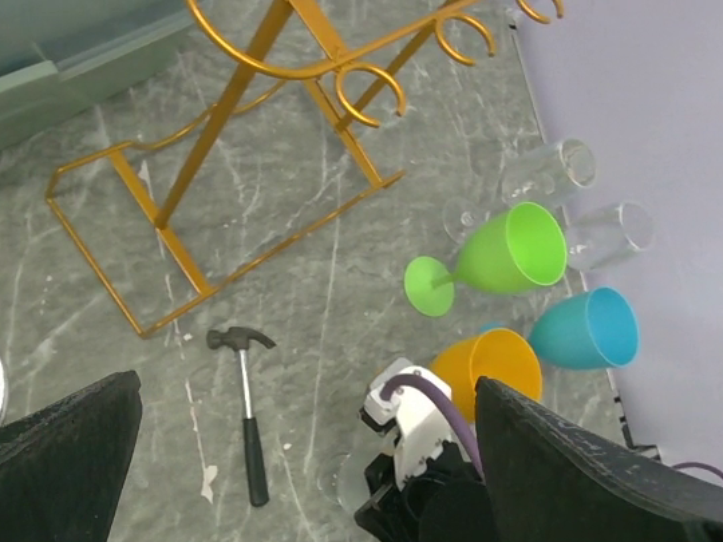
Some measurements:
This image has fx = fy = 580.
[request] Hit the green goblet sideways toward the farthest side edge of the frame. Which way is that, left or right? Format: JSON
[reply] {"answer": "left"}
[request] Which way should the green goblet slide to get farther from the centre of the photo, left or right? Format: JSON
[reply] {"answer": "right"}
